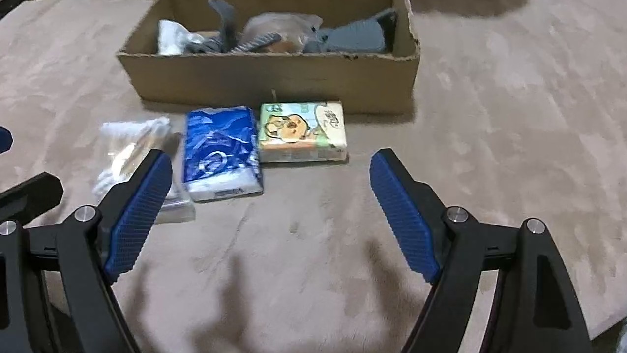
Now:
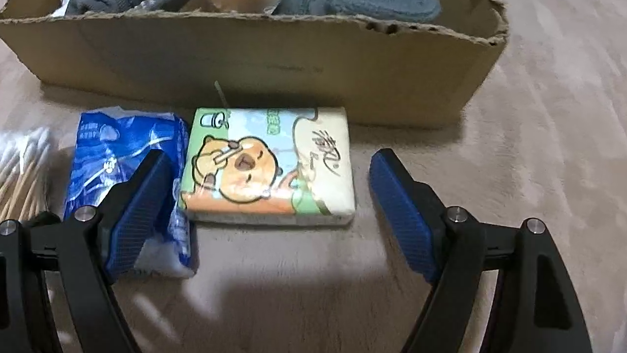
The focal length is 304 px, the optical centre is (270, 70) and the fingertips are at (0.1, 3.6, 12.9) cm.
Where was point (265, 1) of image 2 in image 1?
[297, 47]
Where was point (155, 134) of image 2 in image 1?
[235, 118]
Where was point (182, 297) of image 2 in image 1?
[256, 202]
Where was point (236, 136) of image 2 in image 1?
[286, 114]
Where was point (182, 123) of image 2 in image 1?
[251, 111]
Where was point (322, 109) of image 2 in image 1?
[329, 101]
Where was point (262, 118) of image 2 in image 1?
[299, 106]
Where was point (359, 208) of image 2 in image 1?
[352, 153]
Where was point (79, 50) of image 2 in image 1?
[191, 74]
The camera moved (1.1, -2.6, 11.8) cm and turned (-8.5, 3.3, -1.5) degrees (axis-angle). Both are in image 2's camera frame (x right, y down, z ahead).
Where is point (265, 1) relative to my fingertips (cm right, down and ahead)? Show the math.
Match in image 1: (297, 47)
Lens distortion: small
With the camera's turn undone = (297, 47) rotated by (8.5, -3.3, 1.5) degrees = (281, 1)
Parallax in x = 281 - 265 = 16 px
Pixels from centre = 281 - 270 = 11 px
Depth = (focal length × move right - pixels from centre × move ahead) / parallax = (304 × 1.1 - 11 × 11.8) / 16 = (334.4 - 129.8) / 16 = 204.6 / 16 = 12.8 cm
Right of the camera = (x - centre x) × depth / focal length = (265 - 270) × 12.8 / 304 = -0.2 cm
Down from the camera = (y - centre y) × depth / focal length = (1 - 70) × 12.8 / 304 = -2.9 cm
Offset = (right, down, depth) - fingertips = (-0.2, -2.9, 12.8) - (0.1, 3.6, 12.9) = (-0.3, -6.5, -0.1) cm
Would closing now pinch that exact spot? no
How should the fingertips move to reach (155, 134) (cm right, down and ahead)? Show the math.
Match in image 1: (235, 118)
Lens distortion: too large to triangulate
Estimated depth ≈ 12.0 cm
Right of the camera ≈ -4.9 cm
Down from the camera ≈ 2.7 cm
Offset = (right, down, depth) - fingertips = (-4.9, 2.7, 12.0) - (0.1, 3.6, 12.9) = (-5.0, -0.9, -0.9) cm
Would closing now pinch that exact spot? maybe
